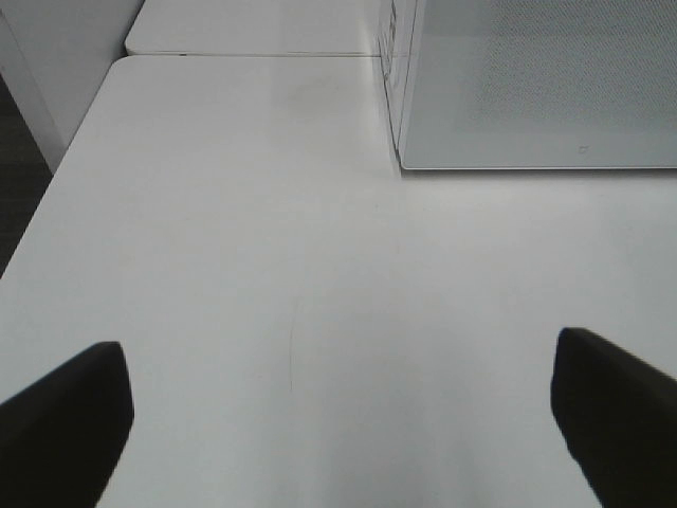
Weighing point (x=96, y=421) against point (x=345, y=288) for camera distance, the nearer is point (x=96, y=421).
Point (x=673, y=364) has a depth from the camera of four hundred five millimetres.
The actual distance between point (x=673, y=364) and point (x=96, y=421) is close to four hundred thirty-four millimetres.
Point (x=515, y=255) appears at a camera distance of four hundred seventy-five millimetres.
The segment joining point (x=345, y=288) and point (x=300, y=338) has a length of sixty-one millimetres.
